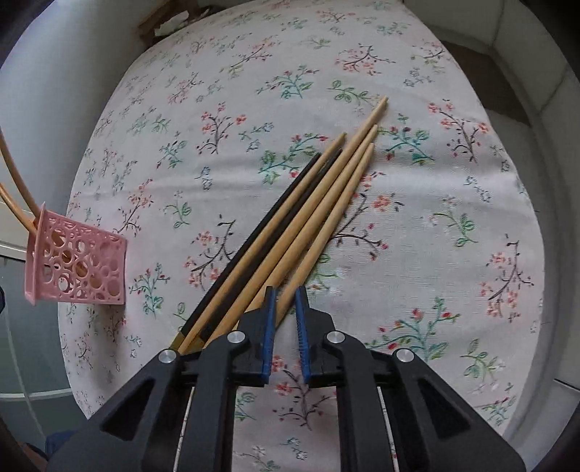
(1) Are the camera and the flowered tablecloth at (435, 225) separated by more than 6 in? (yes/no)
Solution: No
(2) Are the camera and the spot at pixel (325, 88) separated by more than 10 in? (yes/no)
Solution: No
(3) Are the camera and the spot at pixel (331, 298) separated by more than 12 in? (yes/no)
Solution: No
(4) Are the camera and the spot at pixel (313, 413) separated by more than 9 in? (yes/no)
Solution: No
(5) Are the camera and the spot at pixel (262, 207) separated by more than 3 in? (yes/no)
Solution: Yes
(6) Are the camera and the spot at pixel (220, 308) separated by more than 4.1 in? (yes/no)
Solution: Yes
